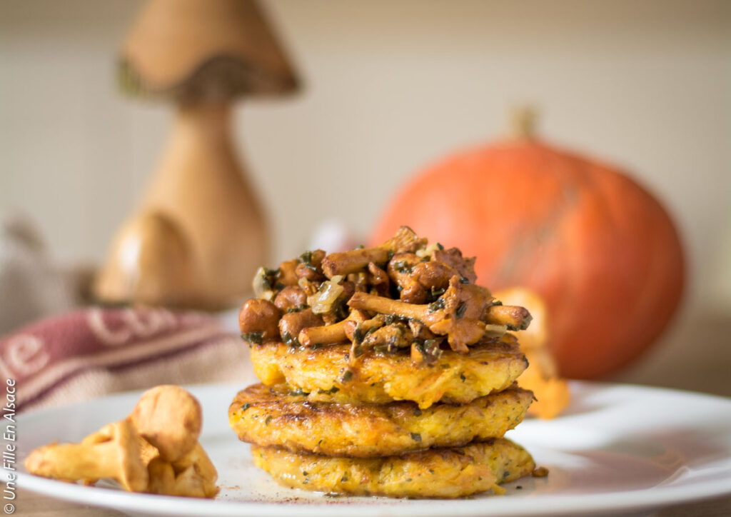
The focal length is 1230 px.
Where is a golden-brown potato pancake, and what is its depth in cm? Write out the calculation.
Pixel: (369, 421)
Opposite edges: (229, 421), (520, 419)
Apparent span = √((520 - 229)² + (421 - 419)²) = 291 px
True span ≈ 8.4 cm
Distance = focal length · true span / apparent span = 1230 · 8.4 / 291 = 35.5 cm
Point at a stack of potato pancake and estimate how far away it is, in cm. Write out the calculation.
Pixel: (382, 373)
Opposite edges: (242, 336), (527, 406)
Apparent span = √((527 - 242)² + (406 - 336)²) = 293 px
True span ≈ 8.5 cm
Distance = focal length · true span / apparent span = 1230 · 8.5 / 293 = 35.7 cm
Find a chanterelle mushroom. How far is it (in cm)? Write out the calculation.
Pixel: (140, 453)
Opposite edges: (26, 464), (198, 443)
Apparent span = √((198 - 26)² + (464 - 443)²) = 173 px
True span ≈ 4.8 cm
Distance = focal length · true span / apparent span = 1230 · 4.8 / 173 = 34.1 cm
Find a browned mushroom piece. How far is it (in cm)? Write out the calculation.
Pixel: (438, 312)
Opposite edges: (349, 302), (484, 324)
Apparent span = √((484 - 349)² + (324 - 302)²) = 137 px
True span ≈ 3.8 cm
Distance = focal length · true span / apparent span = 1230 · 3.8 / 137 = 34.1 cm
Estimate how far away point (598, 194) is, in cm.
64.7
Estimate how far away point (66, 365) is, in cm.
50.5
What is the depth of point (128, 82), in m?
0.81
